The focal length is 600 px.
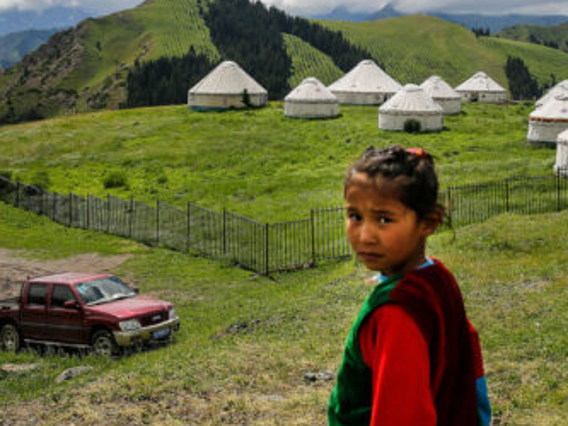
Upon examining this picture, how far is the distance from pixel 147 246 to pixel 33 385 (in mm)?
15193

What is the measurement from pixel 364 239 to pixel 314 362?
7.12m

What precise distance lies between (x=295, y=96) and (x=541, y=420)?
5255 centimetres

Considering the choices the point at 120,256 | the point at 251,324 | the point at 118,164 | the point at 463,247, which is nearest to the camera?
the point at 251,324

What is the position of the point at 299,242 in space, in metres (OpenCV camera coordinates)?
(0.59, 1.09, 21.97)

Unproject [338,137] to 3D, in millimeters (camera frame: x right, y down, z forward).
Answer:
(4354, -5979, 47371)

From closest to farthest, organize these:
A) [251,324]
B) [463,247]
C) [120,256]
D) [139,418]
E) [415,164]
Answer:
[415,164]
[139,418]
[251,324]
[463,247]
[120,256]

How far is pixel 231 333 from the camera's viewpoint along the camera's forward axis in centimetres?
1197

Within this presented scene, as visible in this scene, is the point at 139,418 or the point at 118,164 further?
the point at 118,164

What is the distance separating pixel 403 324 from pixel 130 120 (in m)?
60.2

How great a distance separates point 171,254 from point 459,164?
695 inches

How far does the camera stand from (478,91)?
73.8 metres

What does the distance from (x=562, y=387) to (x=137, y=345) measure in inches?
326

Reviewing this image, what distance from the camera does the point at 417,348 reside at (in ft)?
6.62

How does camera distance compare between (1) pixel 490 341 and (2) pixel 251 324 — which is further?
(2) pixel 251 324

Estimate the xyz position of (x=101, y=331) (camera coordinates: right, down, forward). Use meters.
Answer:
(-3.54, 2.33, 12.32)

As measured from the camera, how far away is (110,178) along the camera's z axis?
38.6 m

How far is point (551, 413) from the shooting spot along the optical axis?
5.99m

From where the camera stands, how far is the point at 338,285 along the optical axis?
14761mm

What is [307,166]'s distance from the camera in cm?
3834

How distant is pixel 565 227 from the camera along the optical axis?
16.3 m

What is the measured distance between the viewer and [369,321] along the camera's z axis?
2188mm

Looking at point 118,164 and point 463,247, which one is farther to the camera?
point 118,164
